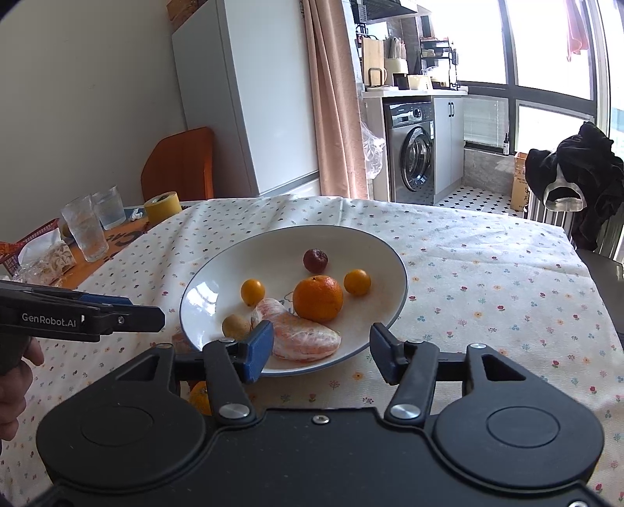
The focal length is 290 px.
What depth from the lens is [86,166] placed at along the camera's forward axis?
93.8 centimetres

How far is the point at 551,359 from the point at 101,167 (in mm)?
1524

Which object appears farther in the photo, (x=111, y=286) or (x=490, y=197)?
(x=490, y=197)

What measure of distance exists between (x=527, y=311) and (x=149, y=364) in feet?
0.939

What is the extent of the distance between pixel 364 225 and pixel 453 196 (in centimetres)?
219.9

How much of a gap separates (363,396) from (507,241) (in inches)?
10.98

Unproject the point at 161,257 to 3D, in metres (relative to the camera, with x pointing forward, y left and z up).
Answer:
(0.410, 0.250, 0.001)

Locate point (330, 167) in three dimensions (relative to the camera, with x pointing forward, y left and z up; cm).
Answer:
(123.4, -4.3, 39.6)

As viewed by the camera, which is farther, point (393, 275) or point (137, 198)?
point (137, 198)

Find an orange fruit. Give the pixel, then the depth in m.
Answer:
(200,398), 0.158 m

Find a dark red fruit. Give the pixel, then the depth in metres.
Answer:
[315, 260], 0.304 metres

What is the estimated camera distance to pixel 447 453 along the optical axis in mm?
41

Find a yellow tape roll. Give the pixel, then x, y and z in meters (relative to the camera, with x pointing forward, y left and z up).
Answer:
(162, 207), at (0.528, 0.323, 0.103)

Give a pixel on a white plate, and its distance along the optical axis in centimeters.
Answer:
(382,250), 28.1 centimeters

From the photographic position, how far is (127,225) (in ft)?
1.939

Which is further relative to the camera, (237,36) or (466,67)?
(466,67)

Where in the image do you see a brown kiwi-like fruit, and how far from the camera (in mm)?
[236,327], 225 mm

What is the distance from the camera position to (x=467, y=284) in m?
0.271

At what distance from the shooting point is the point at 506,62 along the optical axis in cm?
166.2

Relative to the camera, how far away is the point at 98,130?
3.030ft

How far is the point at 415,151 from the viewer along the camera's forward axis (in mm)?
1716

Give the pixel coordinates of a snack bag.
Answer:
[47,261]

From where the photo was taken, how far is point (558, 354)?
171mm
